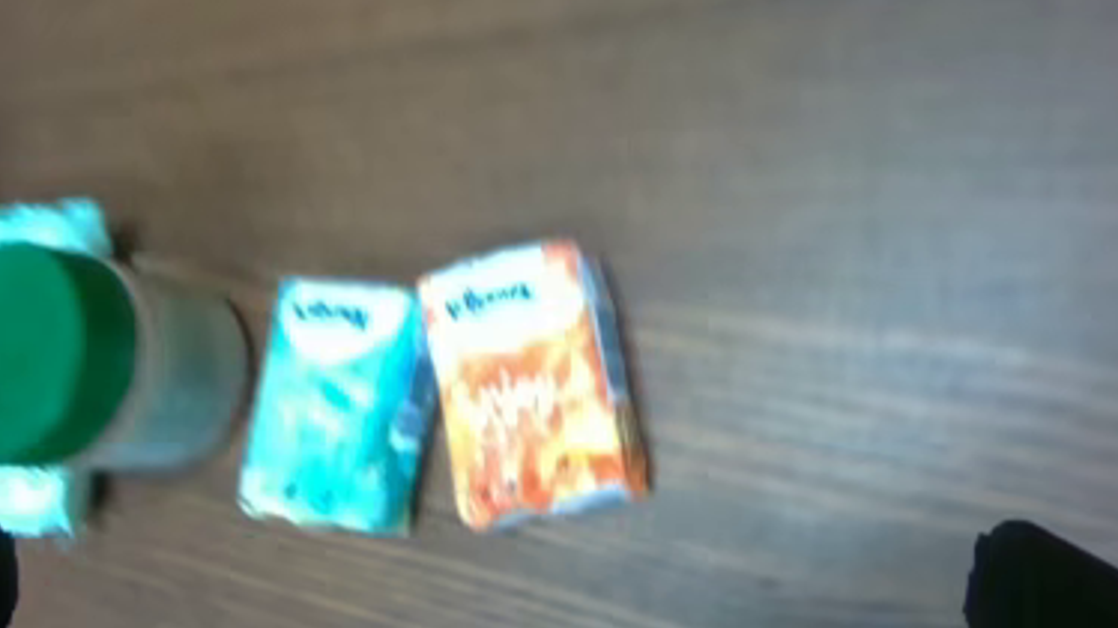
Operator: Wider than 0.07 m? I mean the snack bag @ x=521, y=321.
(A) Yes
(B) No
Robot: (B) No
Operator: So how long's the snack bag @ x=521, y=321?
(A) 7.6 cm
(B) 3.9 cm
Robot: (A) 7.6 cm
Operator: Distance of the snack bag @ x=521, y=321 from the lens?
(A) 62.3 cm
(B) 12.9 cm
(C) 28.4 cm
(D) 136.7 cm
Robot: (C) 28.4 cm
